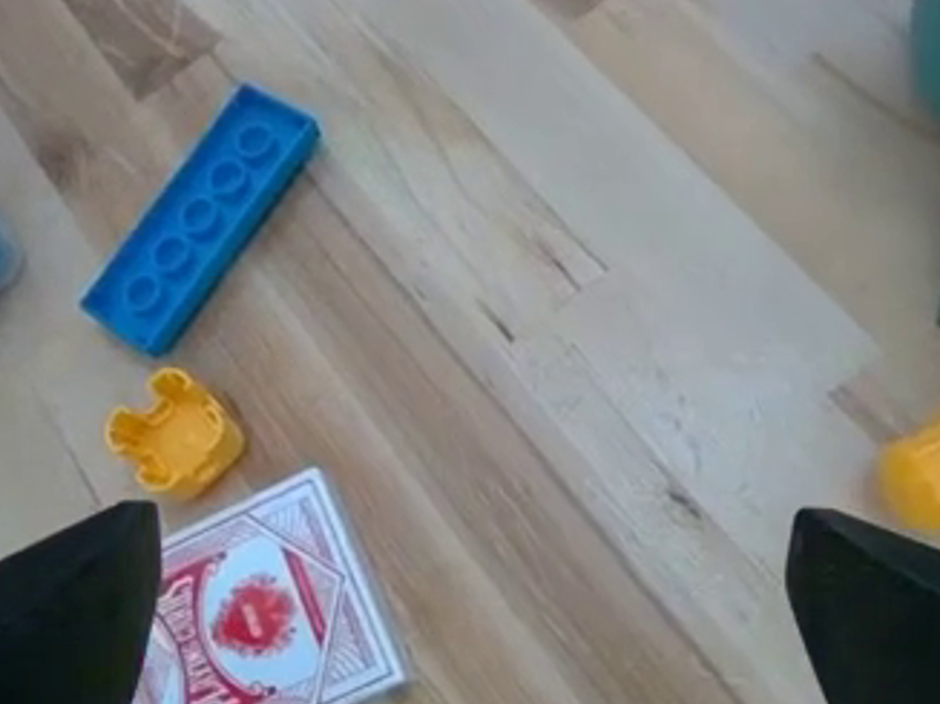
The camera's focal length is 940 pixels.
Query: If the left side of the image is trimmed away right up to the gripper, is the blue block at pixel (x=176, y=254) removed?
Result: Yes
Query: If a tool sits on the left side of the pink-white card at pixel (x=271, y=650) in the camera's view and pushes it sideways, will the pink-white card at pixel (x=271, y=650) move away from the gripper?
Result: No
